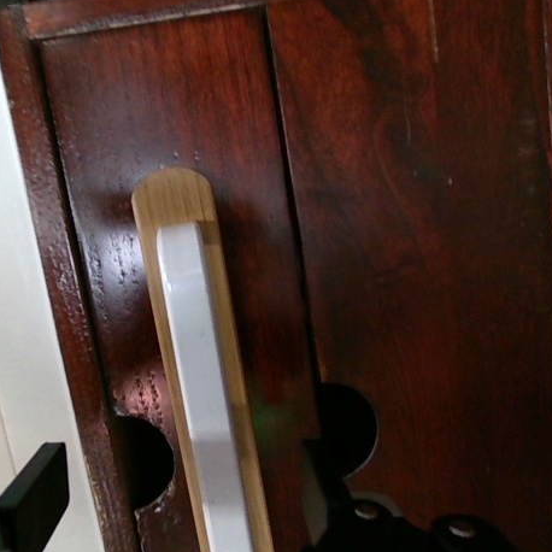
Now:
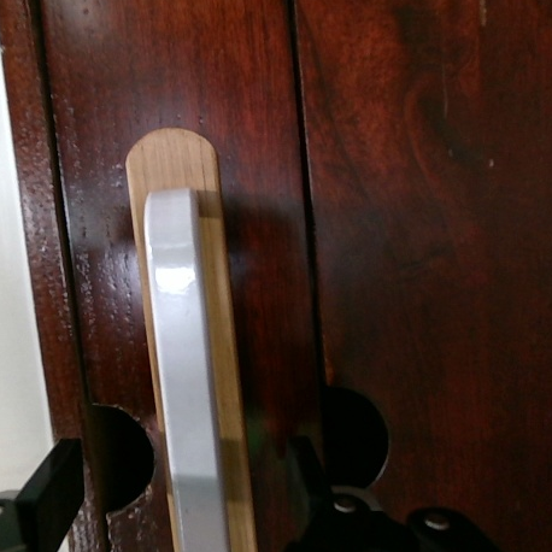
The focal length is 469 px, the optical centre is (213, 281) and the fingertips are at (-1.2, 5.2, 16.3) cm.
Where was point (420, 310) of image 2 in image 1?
[397, 311]
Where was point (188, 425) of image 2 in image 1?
[209, 430]
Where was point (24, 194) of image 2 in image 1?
[40, 233]
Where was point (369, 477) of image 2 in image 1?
[361, 457]
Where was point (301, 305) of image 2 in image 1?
[295, 314]
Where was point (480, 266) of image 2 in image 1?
[445, 270]
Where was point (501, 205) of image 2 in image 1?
[461, 216]
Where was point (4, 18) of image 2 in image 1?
[10, 75]
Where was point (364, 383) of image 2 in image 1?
[353, 378]
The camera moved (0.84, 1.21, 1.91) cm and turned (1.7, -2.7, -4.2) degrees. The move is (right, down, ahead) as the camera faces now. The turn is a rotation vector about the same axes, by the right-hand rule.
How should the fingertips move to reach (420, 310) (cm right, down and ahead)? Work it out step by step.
Same point in image 1: (397, 311)
Lens distortion: small
Without the rotation = (397, 311) rotated by (-1.7, 2.7, 4.2) degrees = (420, 340)
Disparity in y = 340 - 310 = 30 px
Pixels from centre = 340 - 281 = 59 px
Depth = (focal length * move down - pixels from centre * move ahead) / disparity = (469 * 1.21 - 59 * 1.91) / 30 = (567.49 - 112.69) / 30 = 454.8 / 30 = 15.2 cm
Right of the camera = (x - centre x) * depth / focal length = (420 - 213) * 15.2 / 469 = 6.7 cm
Down from the camera = (y - centre y) * depth / focal length = (310 - 281) * 15.2 / 469 = 0.9 cm
Offset = (right, down, depth) - fingertips = (6.7, 0.9, 15.2) - (-1.2, 5.2, 16.3) = (7.9, -4.3, -1.1) cm
Between the fingers? no
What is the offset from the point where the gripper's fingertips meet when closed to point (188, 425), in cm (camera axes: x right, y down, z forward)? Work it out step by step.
Same point in image 1: (209, 430)
Lens distortion: small
Without the rotation = (209, 430) rotated by (-1.7, 2.7, 4.2) degrees = (220, 446)
Disparity in x = 220 - 188 = 32 px
Pixels from centre = 220 - 213 = 7 px
Depth = (focal length * move right - pixels from centre * move ahead) / disparity = (469 * 0.84 - 7 * 1.91) / 32 = (393.96 - 13.37) / 32 = 380.59 / 32 = 11.9 cm
Right of the camera = (x - centre x) * depth / focal length = (188 - 213) * 11.9 / 469 = -0.6 cm
Down from the camera = (y - centre y) * depth / focal length = (425 - 281) * 11.9 / 469 = 3.7 cm
Offset = (right, down, depth) - fingertips = (-0.6, 3.7, 11.9) - (-1.2, 5.2, 16.3) = (0.6, -1.5, -4.4) cm
Between the fingers? no
